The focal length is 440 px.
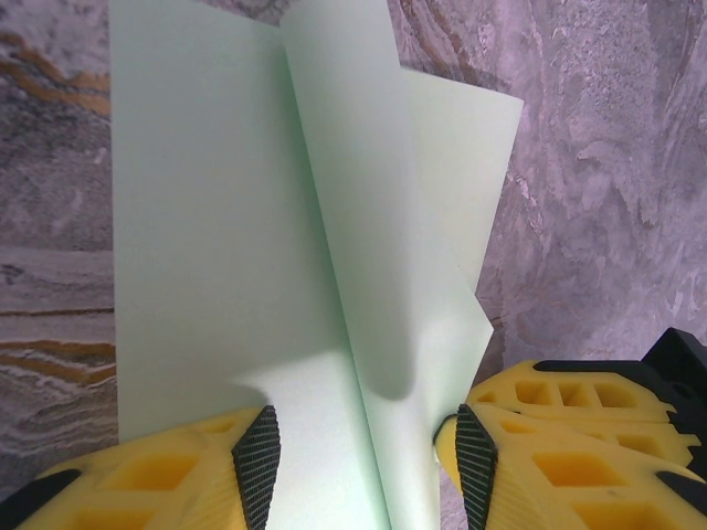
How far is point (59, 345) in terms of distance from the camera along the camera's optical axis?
0.204ft

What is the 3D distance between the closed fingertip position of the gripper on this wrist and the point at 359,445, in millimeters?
29

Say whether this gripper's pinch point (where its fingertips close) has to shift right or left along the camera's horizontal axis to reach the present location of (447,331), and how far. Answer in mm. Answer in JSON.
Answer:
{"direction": "right", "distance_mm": 24}

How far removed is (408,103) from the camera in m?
0.092

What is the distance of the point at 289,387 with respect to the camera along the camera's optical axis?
0.095 m

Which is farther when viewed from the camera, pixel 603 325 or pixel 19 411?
pixel 603 325

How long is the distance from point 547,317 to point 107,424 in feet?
0.518

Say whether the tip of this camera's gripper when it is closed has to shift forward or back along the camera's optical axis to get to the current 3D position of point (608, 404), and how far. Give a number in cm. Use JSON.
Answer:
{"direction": "forward", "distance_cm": 4.3}

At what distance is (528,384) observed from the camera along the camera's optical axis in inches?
5.53

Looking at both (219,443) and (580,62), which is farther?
(580,62)

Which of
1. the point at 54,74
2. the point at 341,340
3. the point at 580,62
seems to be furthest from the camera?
the point at 580,62

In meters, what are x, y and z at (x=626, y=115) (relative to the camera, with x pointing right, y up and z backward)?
(0.106, 0.059, -0.169)

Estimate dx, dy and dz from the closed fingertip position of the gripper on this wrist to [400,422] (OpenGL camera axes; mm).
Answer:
(9, -5, -17)

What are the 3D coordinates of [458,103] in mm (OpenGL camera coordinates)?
(24, 39, -103)

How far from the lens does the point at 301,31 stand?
0.065 metres

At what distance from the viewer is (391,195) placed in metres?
0.080

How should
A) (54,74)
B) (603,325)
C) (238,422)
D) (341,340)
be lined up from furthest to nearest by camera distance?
(603,325), (341,340), (238,422), (54,74)

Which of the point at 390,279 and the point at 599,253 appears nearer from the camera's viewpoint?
the point at 390,279

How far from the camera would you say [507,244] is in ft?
0.450

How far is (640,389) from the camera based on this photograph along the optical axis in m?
0.133

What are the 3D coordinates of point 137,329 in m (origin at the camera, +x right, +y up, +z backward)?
(-0.036, -0.010, -0.069)

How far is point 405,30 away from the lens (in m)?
0.086

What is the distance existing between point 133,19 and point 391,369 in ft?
0.260

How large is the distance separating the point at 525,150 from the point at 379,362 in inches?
3.06

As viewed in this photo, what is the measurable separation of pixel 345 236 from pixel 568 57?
99 millimetres

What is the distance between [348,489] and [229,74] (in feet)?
0.355
